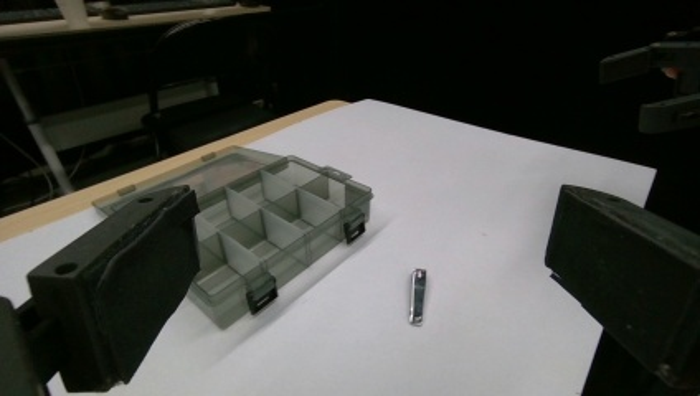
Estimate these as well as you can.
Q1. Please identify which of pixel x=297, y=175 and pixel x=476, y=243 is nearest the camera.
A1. Pixel x=476, y=243

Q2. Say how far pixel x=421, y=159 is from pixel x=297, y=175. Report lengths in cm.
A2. Approx. 19.0 cm

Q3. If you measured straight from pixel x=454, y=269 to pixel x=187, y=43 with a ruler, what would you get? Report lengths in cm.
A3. Approx. 103.6 cm

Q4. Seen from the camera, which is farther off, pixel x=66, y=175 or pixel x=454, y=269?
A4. Pixel x=66, y=175

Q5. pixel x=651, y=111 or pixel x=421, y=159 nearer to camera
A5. Pixel x=651, y=111

